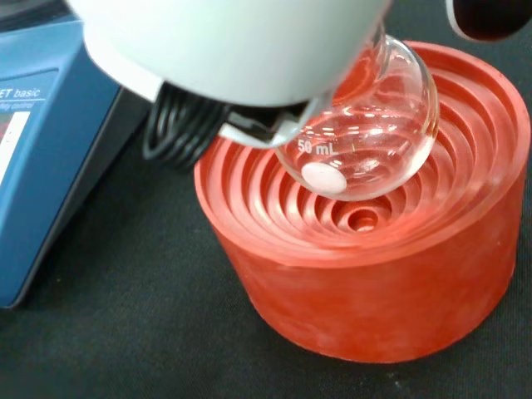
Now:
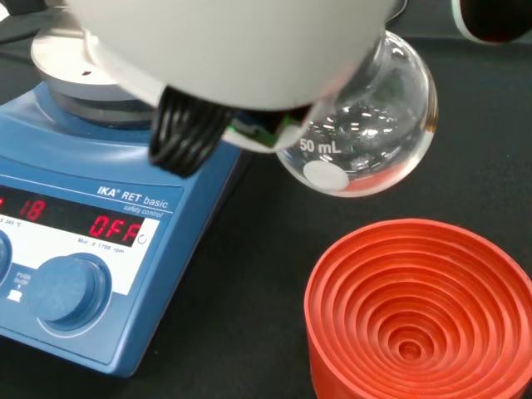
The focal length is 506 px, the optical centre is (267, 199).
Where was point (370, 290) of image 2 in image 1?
hidden
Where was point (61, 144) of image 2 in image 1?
out of view
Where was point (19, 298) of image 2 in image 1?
out of view
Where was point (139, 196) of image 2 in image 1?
[9, 91]
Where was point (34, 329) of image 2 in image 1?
out of view
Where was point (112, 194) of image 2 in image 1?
out of view
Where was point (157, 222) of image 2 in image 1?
[27, 114]
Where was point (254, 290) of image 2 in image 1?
[179, 194]
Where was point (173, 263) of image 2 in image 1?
[55, 162]
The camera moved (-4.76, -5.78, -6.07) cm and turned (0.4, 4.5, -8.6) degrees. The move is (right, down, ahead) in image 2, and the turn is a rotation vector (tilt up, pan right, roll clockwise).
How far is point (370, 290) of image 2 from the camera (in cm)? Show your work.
In image 1: hidden, so can't triangulate
Depth ≈ 23.6 cm
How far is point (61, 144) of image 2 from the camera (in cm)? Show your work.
In image 1: out of view, so can't triangulate
Depth ≈ 29.1 cm
